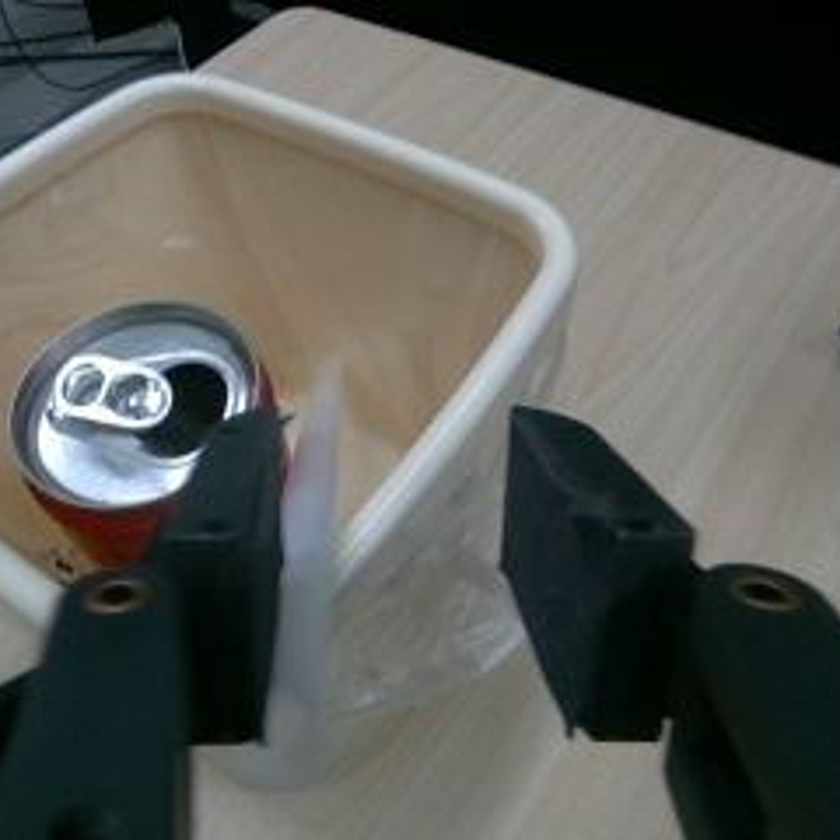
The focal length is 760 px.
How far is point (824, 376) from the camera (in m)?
0.340
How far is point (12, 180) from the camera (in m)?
0.218
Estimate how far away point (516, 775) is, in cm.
25.2
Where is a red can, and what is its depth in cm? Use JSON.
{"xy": [145, 376], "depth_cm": 16.2}
